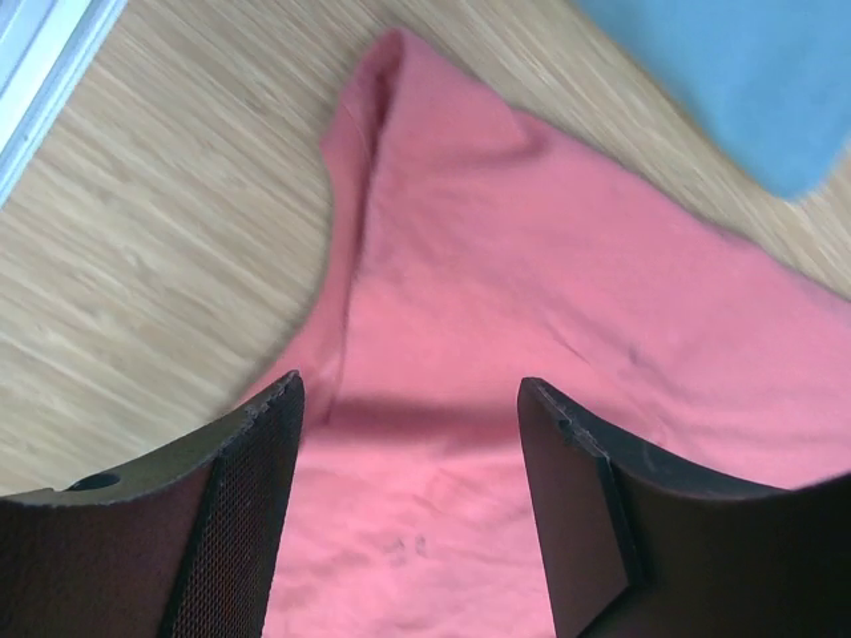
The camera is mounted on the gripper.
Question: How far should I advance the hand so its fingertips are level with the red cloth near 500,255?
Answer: 11 centimeters.

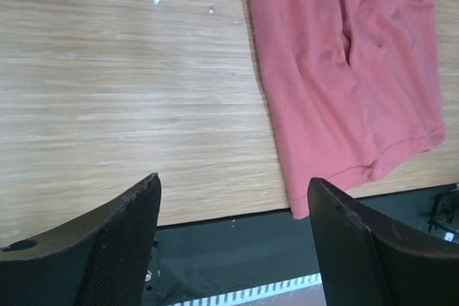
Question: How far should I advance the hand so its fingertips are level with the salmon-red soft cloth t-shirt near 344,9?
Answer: 24 centimeters.

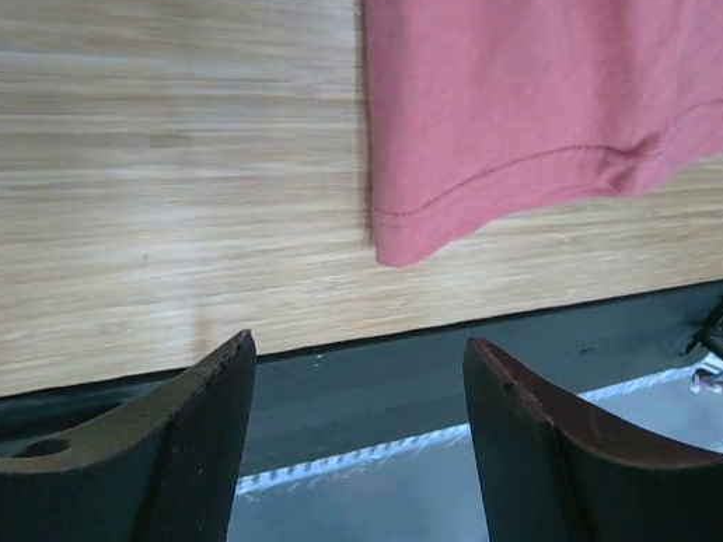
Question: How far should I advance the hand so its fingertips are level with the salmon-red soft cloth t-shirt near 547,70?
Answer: 10 centimeters.

